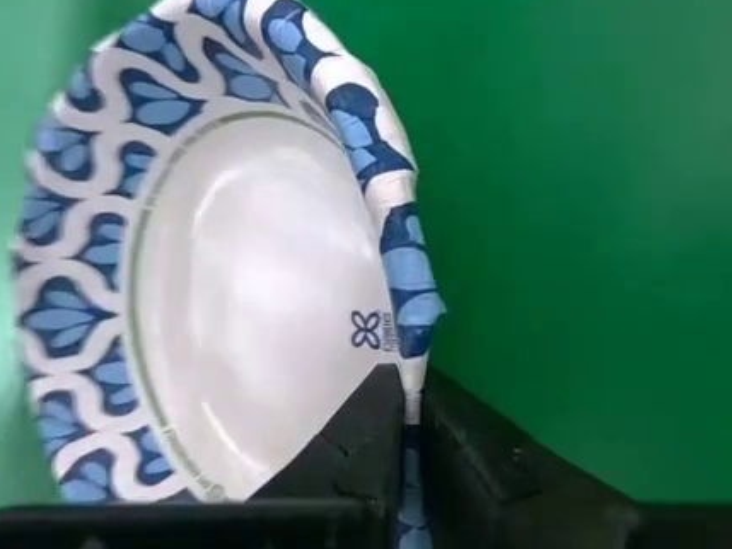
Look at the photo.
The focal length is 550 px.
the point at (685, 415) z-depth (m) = 0.141
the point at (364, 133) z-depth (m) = 0.100
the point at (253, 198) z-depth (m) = 0.160
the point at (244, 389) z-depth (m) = 0.162
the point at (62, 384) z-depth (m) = 0.160
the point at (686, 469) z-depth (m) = 0.141
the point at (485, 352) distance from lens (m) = 0.160
